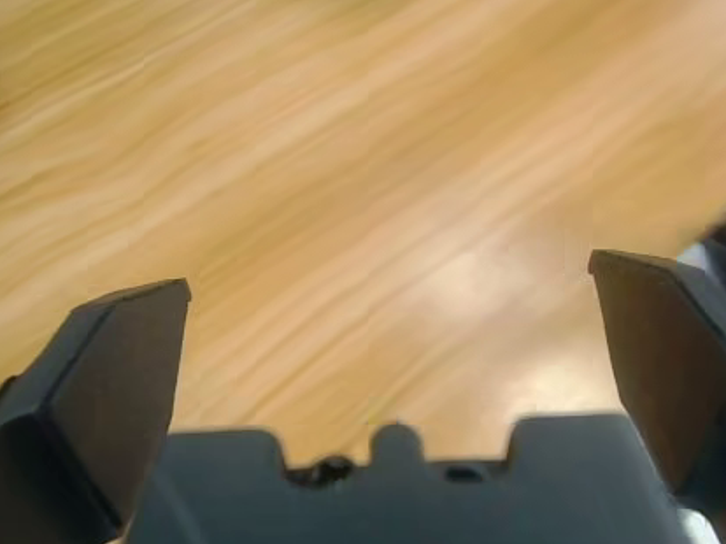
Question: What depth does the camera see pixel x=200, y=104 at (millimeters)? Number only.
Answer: 335

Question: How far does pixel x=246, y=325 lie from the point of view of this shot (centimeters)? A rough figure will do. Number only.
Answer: 31

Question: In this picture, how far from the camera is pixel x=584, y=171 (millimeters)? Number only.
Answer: 362

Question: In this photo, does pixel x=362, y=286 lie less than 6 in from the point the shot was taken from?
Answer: No

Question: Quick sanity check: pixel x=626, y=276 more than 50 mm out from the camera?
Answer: Yes

